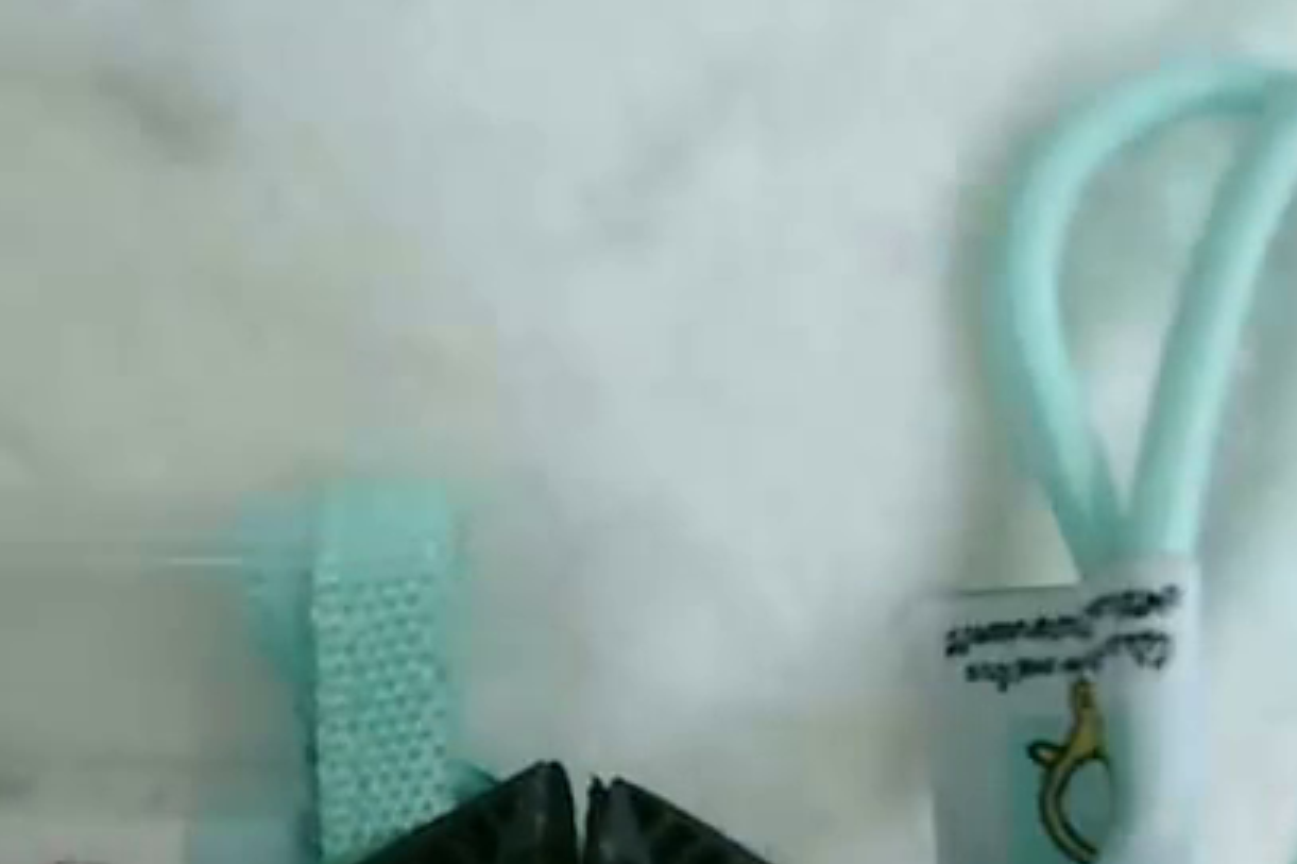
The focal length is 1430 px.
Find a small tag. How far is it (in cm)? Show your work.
Position in the image: (1062, 683)
Opposite edges: (932, 744), (1196, 744)
Apparent size = 1196 − 932 = 264 px
Real size ≈ 2.4 cm
Distance from the camera = focal length × real size / apparent size = 1430 × 2.4 / 264 = 13.0 cm
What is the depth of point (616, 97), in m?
0.13
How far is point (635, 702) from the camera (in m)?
0.14
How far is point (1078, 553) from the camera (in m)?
0.14
